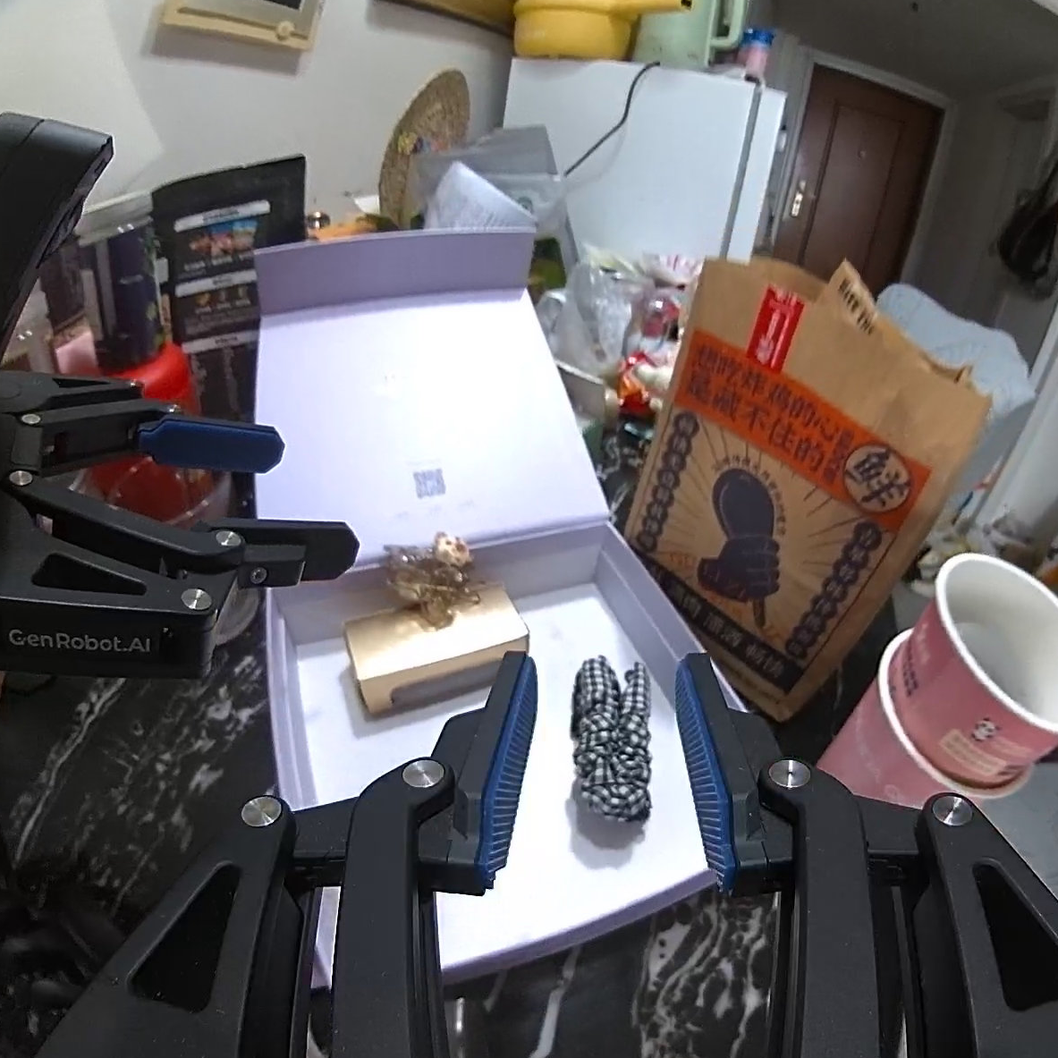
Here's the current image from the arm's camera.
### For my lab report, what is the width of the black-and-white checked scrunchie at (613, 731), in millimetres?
37 millimetres

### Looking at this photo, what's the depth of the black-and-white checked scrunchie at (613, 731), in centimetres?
25.2 centimetres

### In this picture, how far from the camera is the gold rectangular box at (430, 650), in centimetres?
28.1 centimetres

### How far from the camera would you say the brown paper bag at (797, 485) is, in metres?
0.262 metres

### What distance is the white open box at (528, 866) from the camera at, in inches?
9.1 inches

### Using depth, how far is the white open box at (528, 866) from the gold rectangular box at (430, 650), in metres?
0.125 metres

